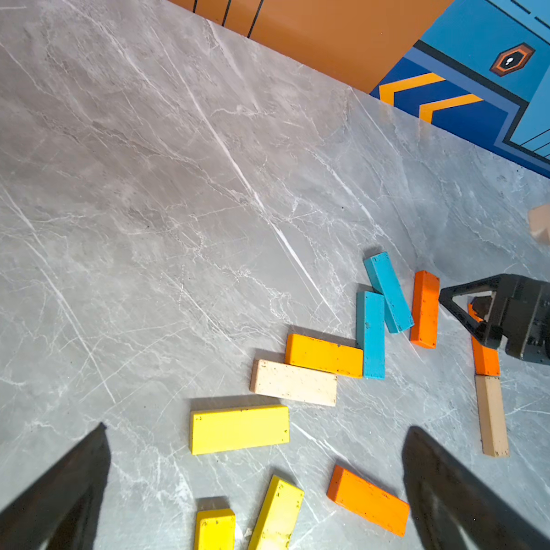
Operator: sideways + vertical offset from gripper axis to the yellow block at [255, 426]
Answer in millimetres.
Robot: left by 4 mm, down by 148 mm
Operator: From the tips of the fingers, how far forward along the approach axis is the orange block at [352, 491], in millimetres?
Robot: 110 mm
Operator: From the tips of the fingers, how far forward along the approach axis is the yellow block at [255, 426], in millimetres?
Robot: 121 mm
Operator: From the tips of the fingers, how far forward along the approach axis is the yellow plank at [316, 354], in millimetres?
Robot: 179 mm
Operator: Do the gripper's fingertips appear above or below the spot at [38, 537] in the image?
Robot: above
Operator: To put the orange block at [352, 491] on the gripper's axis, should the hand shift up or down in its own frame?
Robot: down
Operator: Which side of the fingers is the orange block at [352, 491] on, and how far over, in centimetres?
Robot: right by 8.9 cm
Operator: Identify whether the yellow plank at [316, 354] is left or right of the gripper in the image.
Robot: right
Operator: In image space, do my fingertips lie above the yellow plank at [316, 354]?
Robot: no
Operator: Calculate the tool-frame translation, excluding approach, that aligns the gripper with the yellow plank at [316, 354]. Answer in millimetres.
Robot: right by 57 mm, down by 122 mm
